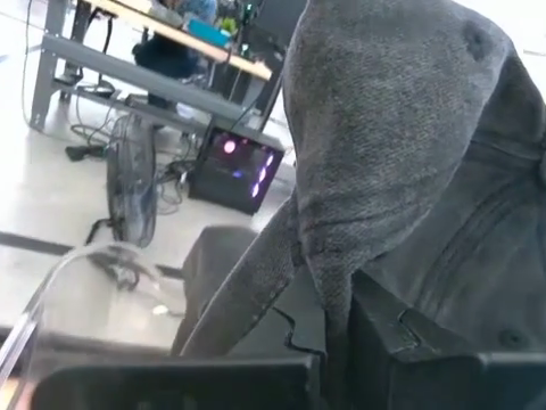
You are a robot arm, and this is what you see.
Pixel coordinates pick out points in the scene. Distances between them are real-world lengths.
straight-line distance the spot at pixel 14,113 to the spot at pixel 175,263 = 1.36 metres
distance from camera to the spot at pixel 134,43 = 2.23 metres
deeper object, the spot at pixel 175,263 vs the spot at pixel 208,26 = The spot at pixel 208,26
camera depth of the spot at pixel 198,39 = 2.12 metres
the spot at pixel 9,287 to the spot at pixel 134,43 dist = 1.64 metres
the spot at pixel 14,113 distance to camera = 2.08 metres
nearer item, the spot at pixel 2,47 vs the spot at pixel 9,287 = The spot at pixel 9,287
